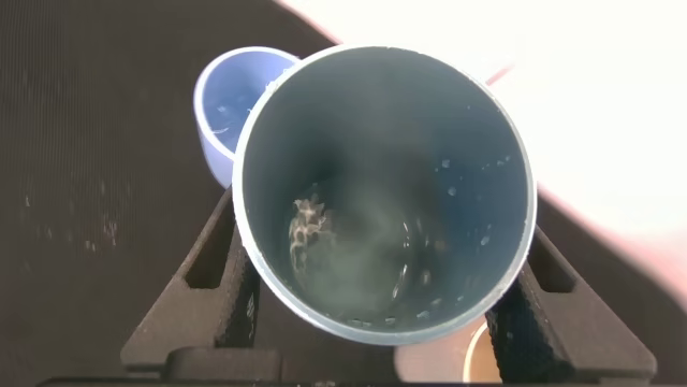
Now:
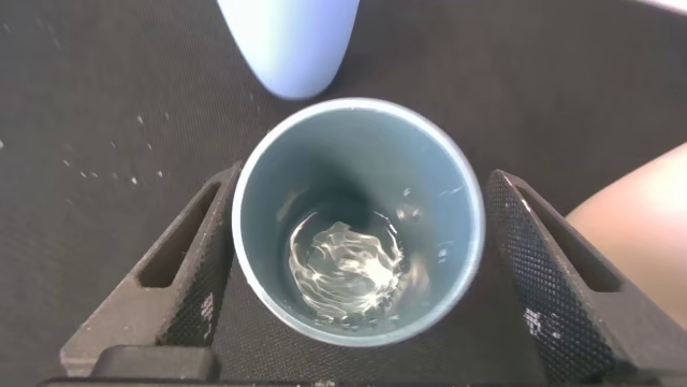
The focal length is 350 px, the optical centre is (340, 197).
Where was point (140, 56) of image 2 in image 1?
[112, 125]
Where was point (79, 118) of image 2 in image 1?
[44, 176]
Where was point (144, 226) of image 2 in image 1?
[94, 288]
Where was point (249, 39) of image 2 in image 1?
[220, 171]
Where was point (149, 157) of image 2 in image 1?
[108, 226]
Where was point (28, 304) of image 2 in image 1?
out of view
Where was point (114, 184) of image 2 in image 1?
[70, 246]
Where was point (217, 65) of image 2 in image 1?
[182, 150]
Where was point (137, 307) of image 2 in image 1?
on the gripper
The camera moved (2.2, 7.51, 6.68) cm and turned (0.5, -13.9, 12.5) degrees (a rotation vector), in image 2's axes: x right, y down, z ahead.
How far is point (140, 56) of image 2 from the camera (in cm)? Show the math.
Match in image 1: (112, 125)
Lens distortion: small
Without the rotation = (112, 125) rotated by (-0.5, 13.9, -12.5) degrees = (210, 173)
Parallax in y = 173 - 56 = 117 px
Pixels from centre = 173 - 197 = -24 px
Depth = (focal length * move down - pixels from centre * move ahead) / parallax = (350 * 7.51 - (-24) * 6.68) / 117 = (2628.5 - (-160.32)) / 117 = 2788.82 / 117 = 23.8 cm
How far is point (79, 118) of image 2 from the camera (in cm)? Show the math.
Match in image 1: (44, 176)
Lens distortion: small
Without the rotation = (44, 176) rotated by (-0.5, 13.9, -12.5) degrees = (169, 229)
Parallax in y = 229 - 118 = 111 px
Pixels from centre = 229 - 197 = 32 px
Depth = (focal length * move down - pixels from centre * move ahead) / parallax = (350 * 7.51 - 32 * 6.68) / 111 = (2628.5 - 213.76) / 111 = 2414.74 / 111 = 21.8 cm
